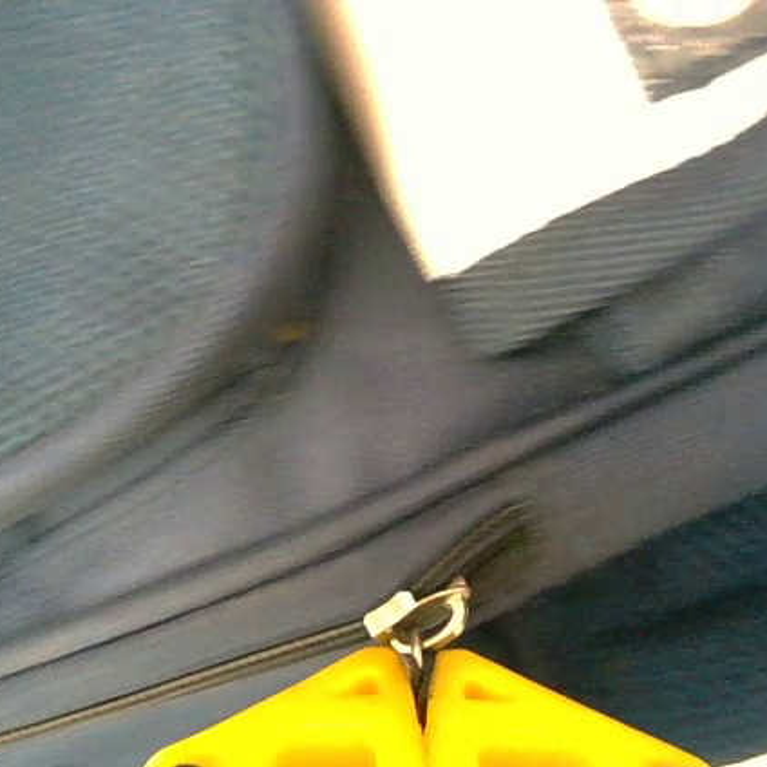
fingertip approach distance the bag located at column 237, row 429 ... 14 mm
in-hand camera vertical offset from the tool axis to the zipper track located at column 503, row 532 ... 20 mm up
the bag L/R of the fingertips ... left
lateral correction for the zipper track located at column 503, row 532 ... 10 mm to the right
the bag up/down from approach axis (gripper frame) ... 31 mm up
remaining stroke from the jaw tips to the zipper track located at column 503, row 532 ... 8 mm
